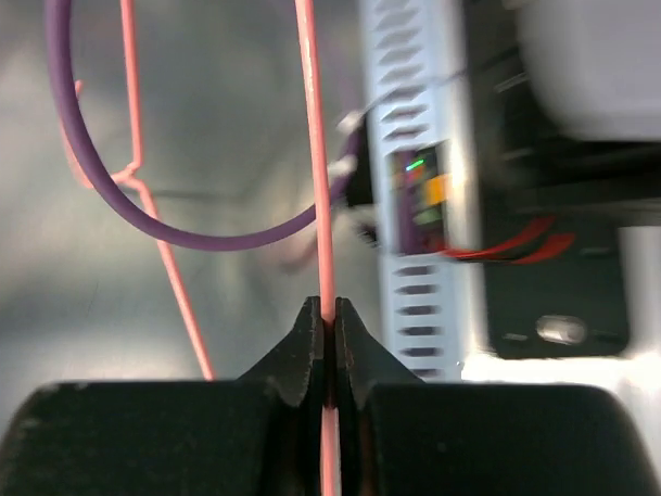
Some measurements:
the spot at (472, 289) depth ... 22.1 centimeters
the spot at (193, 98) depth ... 27.8 centimeters
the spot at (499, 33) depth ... 22.8 centimeters
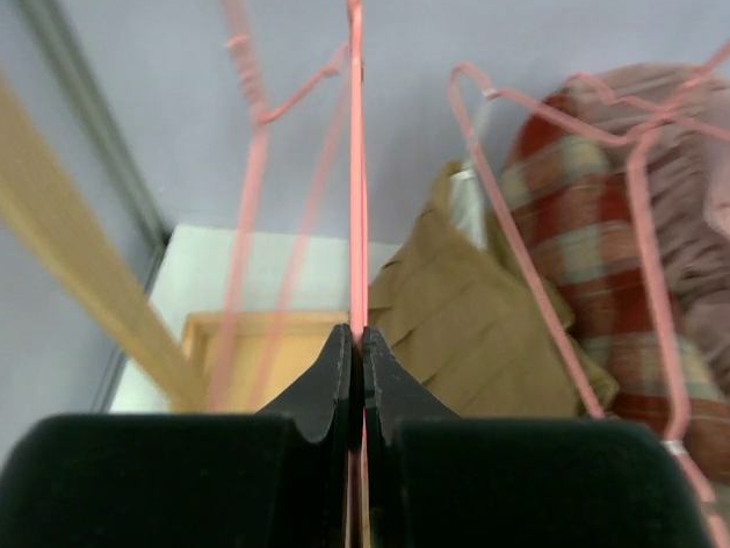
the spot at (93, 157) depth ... 58.3 centimeters
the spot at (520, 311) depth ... 36.3 centimeters
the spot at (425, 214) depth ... 41.4 centimeters
